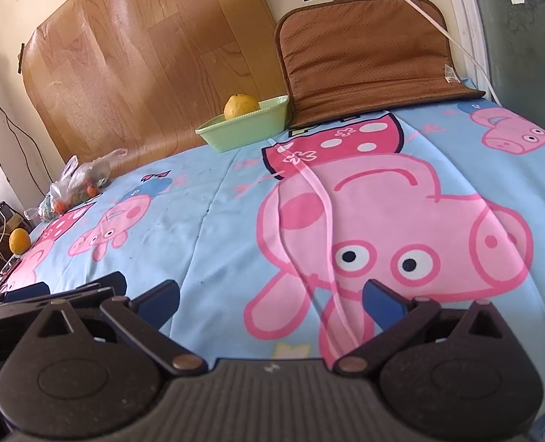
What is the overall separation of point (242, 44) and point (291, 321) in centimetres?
55.1

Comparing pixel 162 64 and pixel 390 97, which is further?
pixel 162 64

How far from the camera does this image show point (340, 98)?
1.692 feet

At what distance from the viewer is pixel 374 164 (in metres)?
0.27

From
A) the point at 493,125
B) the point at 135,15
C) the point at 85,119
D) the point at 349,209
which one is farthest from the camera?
the point at 85,119

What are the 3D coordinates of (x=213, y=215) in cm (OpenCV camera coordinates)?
(-6.3, -0.6, 29.3)

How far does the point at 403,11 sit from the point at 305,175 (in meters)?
0.46

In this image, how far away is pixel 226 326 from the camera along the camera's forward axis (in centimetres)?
17.5

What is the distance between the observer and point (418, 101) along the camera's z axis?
1.205 feet

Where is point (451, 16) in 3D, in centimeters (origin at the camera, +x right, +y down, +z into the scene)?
(39.5, -44.5, 39.1)

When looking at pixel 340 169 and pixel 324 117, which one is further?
pixel 324 117

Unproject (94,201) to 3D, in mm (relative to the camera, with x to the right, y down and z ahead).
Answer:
(-401, -43, 539)

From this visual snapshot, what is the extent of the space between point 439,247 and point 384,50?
48.3 cm

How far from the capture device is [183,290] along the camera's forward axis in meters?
0.21

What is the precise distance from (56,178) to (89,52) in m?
0.47

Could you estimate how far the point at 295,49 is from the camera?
1.608 ft

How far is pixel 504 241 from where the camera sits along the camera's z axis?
142 mm

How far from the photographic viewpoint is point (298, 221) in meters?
0.24

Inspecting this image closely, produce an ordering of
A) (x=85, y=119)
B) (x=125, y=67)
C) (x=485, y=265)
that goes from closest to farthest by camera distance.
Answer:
(x=485, y=265) → (x=125, y=67) → (x=85, y=119)

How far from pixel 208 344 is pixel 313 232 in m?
0.12

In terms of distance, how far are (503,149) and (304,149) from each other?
24.8cm

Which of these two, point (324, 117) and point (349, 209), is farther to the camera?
point (324, 117)

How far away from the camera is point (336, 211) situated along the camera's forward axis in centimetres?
23.0
